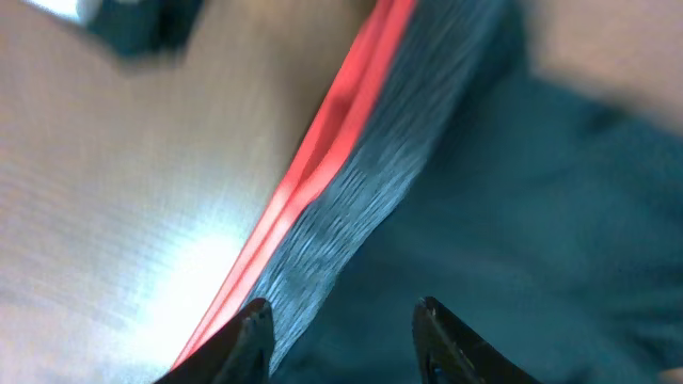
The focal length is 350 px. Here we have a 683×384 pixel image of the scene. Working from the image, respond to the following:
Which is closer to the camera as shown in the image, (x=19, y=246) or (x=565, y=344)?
(x=19, y=246)

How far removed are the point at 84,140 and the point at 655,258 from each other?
353mm

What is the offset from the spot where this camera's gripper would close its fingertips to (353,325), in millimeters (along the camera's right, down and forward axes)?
(6, 45, 110)

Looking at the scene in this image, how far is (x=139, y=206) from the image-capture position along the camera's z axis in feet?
0.593

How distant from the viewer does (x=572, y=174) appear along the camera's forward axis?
0.219m

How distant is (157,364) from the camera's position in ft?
0.622

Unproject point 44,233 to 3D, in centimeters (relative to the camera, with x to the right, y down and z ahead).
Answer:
(-15.4, 2.1, 17.5)

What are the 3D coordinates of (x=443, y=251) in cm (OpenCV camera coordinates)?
(5.9, 3.5, 20.9)

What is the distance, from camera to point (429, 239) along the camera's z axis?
0.207 m

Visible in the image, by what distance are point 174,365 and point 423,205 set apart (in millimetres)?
167

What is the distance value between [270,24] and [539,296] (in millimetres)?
231

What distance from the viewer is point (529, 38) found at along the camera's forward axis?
206mm

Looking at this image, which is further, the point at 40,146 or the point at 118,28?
the point at 40,146

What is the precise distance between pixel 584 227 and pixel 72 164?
300 millimetres

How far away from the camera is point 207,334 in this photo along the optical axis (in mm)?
192

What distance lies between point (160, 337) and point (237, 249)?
6.4 cm

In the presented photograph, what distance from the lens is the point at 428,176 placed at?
203 millimetres

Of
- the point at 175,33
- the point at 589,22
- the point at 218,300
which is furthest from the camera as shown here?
the point at 589,22

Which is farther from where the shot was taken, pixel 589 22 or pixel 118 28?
pixel 589 22

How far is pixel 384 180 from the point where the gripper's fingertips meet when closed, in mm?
103

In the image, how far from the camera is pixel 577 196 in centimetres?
22.1

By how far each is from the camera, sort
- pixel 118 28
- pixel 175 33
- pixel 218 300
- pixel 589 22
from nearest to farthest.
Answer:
pixel 118 28, pixel 175 33, pixel 218 300, pixel 589 22

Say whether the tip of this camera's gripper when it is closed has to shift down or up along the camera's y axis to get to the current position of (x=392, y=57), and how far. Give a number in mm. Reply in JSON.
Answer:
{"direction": "up", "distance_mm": 98}

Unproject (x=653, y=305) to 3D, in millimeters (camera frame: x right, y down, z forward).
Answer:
(210, 77, 234)

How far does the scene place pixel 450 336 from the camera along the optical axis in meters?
0.069

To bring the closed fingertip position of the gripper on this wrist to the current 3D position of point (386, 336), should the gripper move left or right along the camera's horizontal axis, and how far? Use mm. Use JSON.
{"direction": "right", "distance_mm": 26}

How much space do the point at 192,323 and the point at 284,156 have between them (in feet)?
0.347
